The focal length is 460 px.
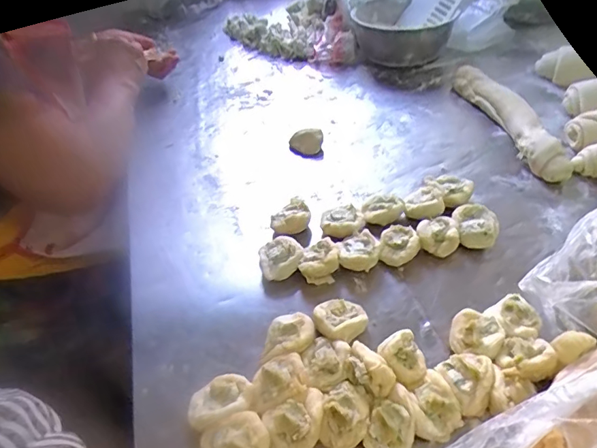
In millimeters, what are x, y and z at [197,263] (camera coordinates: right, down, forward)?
(-116, 45, 524)

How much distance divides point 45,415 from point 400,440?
258 mm

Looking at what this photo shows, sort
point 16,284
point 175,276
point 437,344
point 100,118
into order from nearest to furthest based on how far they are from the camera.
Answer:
point 437,344
point 175,276
point 16,284
point 100,118

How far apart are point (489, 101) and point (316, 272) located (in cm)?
41.4

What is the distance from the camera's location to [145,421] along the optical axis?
40.0 centimetres

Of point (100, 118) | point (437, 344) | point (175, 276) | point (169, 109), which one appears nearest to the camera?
point (437, 344)

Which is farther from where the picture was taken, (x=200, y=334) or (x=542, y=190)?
(x=542, y=190)

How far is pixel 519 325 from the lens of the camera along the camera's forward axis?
42.6 cm

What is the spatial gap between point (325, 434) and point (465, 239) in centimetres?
26.3

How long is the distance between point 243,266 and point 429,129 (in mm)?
366

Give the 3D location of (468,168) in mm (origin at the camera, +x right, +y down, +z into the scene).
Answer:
(232, -76, 624)

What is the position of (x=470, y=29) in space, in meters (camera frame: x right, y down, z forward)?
(0.312, -0.352, 0.826)

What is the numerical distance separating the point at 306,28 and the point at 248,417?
2.403 ft

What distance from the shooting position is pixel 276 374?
39.3 cm

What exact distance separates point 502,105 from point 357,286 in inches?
15.13

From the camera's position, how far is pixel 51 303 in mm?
603

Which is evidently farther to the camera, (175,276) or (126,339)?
(126,339)

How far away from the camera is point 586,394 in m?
0.313

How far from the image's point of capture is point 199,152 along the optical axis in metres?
0.671

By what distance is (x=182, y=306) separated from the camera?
0.483 m

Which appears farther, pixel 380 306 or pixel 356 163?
pixel 356 163

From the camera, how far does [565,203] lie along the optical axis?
57.2cm

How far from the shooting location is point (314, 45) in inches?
33.64
